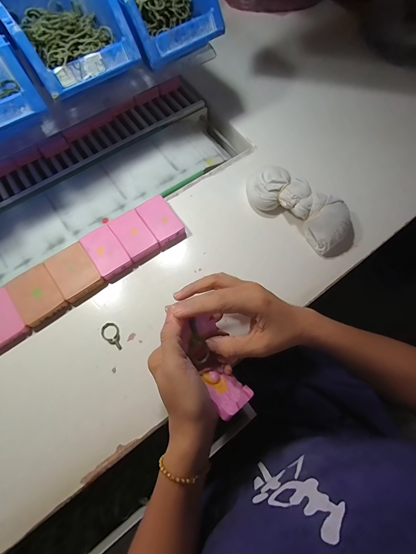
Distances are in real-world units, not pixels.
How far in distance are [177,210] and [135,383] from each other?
25.4cm

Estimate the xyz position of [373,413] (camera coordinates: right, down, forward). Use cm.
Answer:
(25.9, 21.2, 44.1)

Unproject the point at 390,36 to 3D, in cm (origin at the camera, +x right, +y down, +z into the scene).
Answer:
(35.8, -47.2, 51.6)

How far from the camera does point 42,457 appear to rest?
32.2cm

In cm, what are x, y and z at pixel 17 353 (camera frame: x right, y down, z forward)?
(-24.3, 9.6, 35.2)

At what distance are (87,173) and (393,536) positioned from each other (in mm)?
526

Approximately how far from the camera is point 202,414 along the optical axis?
256 mm

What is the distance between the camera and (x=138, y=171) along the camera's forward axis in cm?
43.4

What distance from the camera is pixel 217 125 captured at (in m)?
0.505

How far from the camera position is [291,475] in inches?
10.67

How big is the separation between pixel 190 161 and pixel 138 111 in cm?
15.7

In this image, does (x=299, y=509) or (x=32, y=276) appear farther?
(x=32, y=276)

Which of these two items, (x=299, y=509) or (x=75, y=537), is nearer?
(x=299, y=509)

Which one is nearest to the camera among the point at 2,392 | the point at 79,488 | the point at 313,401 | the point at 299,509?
the point at 299,509

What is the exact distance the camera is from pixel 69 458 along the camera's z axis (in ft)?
1.050

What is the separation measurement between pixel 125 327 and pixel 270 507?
24.1 centimetres

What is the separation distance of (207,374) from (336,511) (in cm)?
14.7

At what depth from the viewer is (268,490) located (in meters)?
0.267

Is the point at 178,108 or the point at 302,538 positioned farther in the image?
the point at 178,108

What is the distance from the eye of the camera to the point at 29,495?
0.307 metres

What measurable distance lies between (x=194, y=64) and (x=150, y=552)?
711 millimetres

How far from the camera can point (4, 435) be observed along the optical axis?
327 mm

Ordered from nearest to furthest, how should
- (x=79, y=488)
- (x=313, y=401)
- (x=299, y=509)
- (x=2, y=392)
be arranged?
(x=299, y=509) → (x=79, y=488) → (x=2, y=392) → (x=313, y=401)
